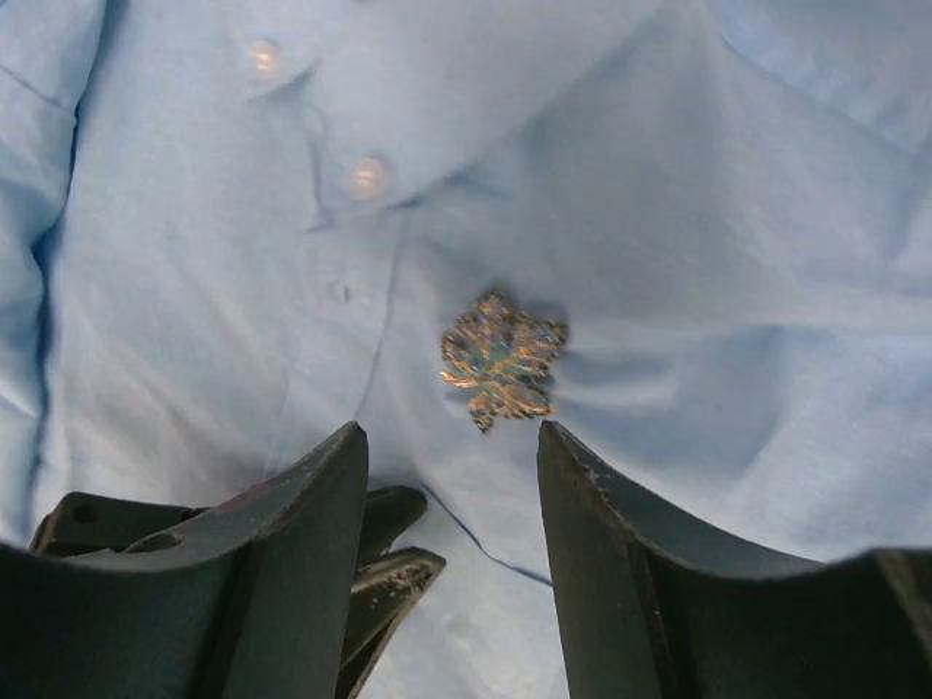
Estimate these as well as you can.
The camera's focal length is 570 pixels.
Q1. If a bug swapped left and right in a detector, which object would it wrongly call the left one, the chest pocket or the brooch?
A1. the chest pocket

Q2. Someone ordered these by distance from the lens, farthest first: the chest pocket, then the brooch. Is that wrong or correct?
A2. wrong

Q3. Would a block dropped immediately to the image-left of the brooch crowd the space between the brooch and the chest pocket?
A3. no

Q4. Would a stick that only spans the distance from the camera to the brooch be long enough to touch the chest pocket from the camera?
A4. yes

